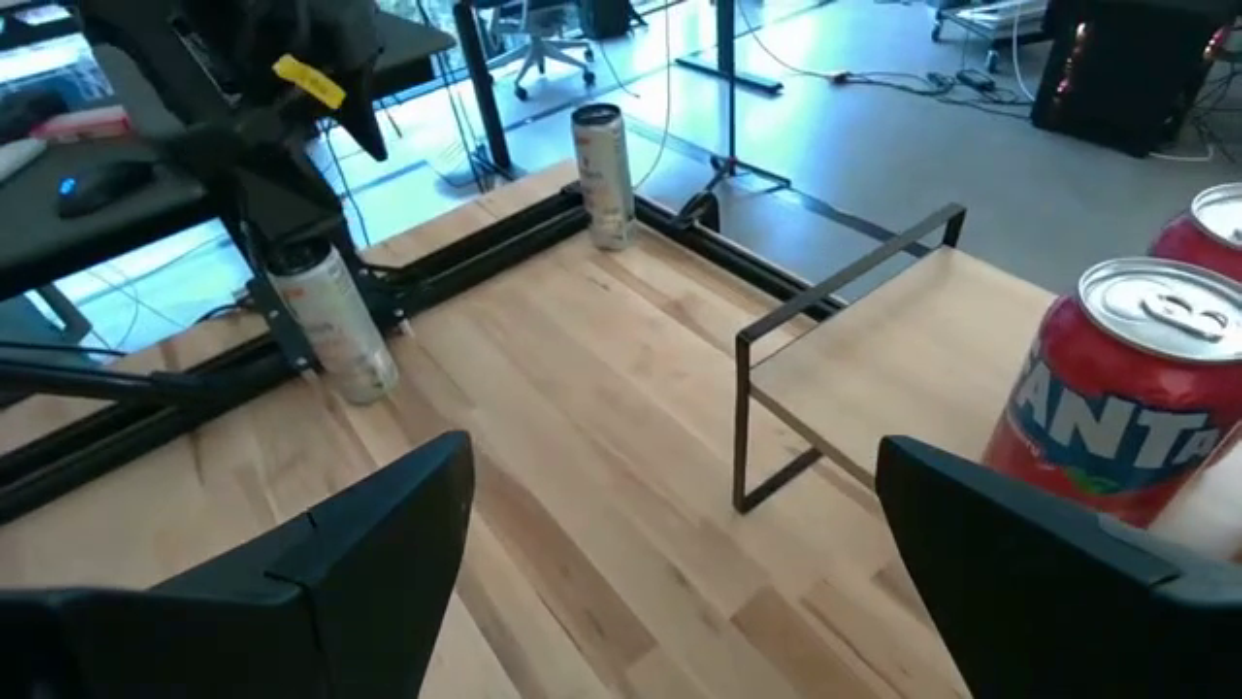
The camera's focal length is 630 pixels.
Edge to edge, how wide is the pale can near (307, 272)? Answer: 5.5 cm
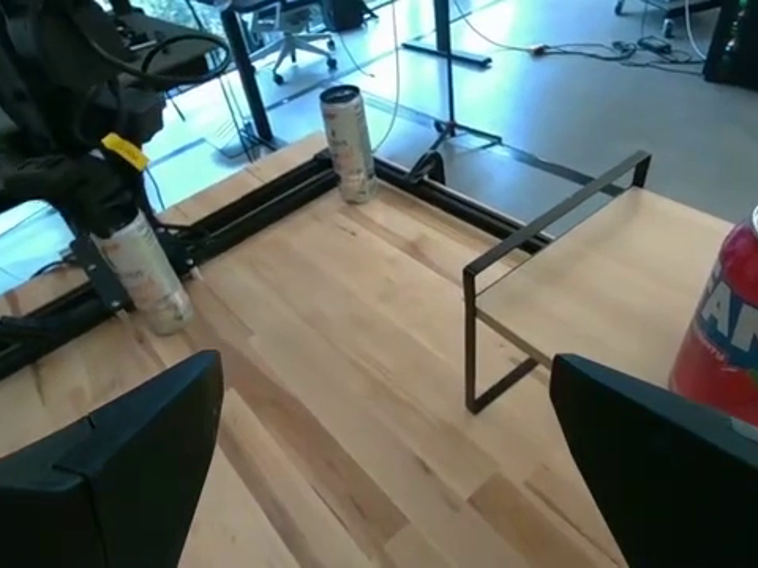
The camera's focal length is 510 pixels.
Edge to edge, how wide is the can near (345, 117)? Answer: 5.4 cm
